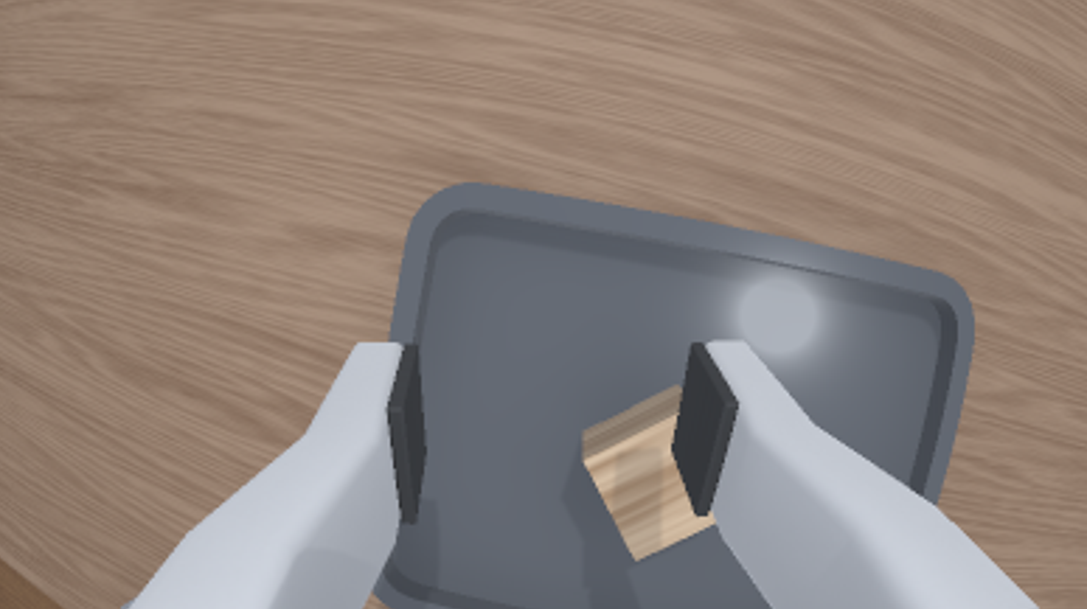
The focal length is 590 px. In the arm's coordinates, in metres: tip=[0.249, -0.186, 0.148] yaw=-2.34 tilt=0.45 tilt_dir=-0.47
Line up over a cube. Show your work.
Cube: at (641, 475)
Going straight down, the gripper lands at: (565, 356)
Gap right in the image ≈ 0.021 m
Gap up in the image ≈ -0.027 m
Image right, in the arm's axes = (cos(yaw), sin(yaw)) = (cos(-2.34), sin(-2.34)) = (-0.696, -0.718)
Image up, in the arm's axes = (-sin(yaw), cos(yaw)) = (0.718, -0.696)
Move = gap right · image right + gap up · image up = 0.021 · (-0.696, -0.718) + (-0.027) · (0.718, -0.696) = (-0.034, 0.004) m
Goal = tip + move = (0.249, -0.186) + (-0.034, 0.004) = (0.215, -0.182) m
Distance to move = √((-0.034)² + 0.004²) = 0.034 m
Already lined up (within 0.02 m)? 0.034 ≥ 0.02, so no
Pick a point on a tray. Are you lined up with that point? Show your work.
Tray: at (602, 349)
Going straight down, the gripper lands at: (565, 356)
Gap right in the image ≈ 0.011 m
Gap up in the image ≈ 0.003 m
Image right, in the arm's axes = (cos(yaw), sin(yaw)) = (cos(-2.34), sin(-2.34)) = (-0.696, -0.718)
Image up, in the arm's axes = (-sin(yaw), cos(yaw)) = (0.718, -0.696)
Move = gap right · image right + gap up · image up = 0.011 · (-0.696, -0.718) + 0.003 · (0.718, -0.696) = (-0.006, -0.010) m
Goal = tip + move = (0.249, -0.186) + (-0.006, -0.010) = (0.243, -0.196) m
Distance to move = √((-0.006)² + (-0.010)²) = 0.012 m
Lined up (within 0.02 m)? 0.012 < 0.02, so yes
